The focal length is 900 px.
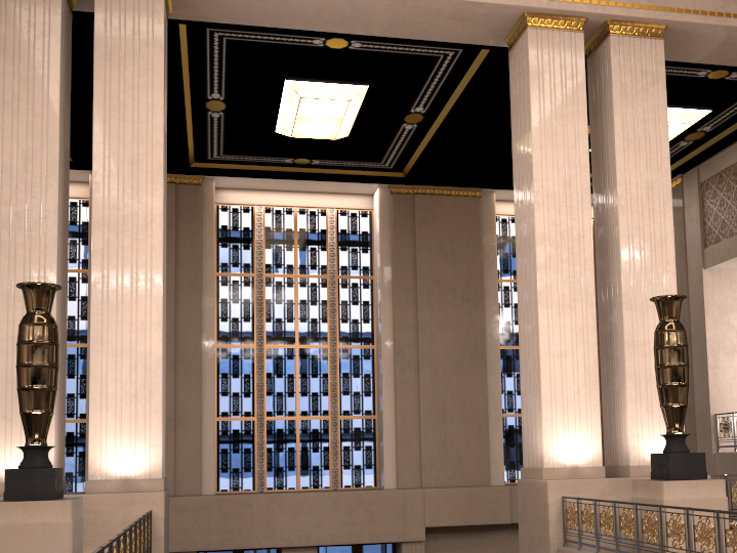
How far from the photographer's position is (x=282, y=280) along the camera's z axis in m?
17.2

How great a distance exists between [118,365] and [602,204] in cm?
589

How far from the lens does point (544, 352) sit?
32.8 ft

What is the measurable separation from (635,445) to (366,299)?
8.14 metres

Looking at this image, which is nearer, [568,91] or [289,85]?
[568,91]

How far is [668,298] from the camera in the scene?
8.87 meters

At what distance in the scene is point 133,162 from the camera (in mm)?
9645

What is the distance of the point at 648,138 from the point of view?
423 inches

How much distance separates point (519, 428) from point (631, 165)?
795 centimetres

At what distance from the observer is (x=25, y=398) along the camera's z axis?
25.2ft

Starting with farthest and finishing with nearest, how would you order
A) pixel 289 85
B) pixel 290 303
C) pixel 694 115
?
pixel 290 303, pixel 694 115, pixel 289 85

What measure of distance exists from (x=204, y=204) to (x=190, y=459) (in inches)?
179

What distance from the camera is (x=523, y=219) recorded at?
35.1 ft

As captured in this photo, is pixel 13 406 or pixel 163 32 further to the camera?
pixel 163 32

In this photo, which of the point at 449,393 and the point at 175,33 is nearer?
the point at 175,33

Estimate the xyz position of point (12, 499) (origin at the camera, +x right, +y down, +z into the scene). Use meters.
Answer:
(-2.90, 1.82, 7.41)

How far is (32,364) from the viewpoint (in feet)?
25.3

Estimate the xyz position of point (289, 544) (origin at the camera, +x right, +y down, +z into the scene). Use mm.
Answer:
(-1359, 4587, 15203)

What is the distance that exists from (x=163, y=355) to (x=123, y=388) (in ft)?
1.79

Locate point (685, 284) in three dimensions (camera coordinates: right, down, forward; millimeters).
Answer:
(5819, 135, 16354)

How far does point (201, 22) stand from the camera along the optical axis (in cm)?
1101

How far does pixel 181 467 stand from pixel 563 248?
27.6ft

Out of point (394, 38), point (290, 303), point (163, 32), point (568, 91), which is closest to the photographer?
point (163, 32)
